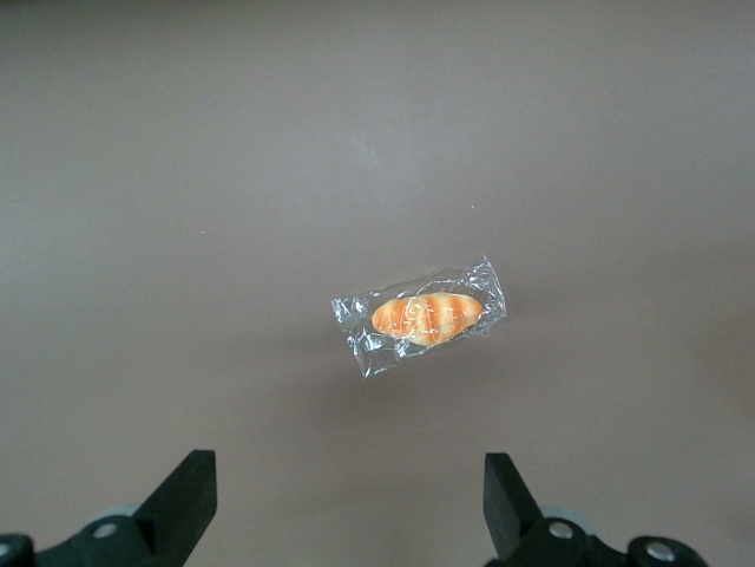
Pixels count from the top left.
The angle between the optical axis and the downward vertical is 9 degrees.
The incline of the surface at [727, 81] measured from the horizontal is 0 degrees.
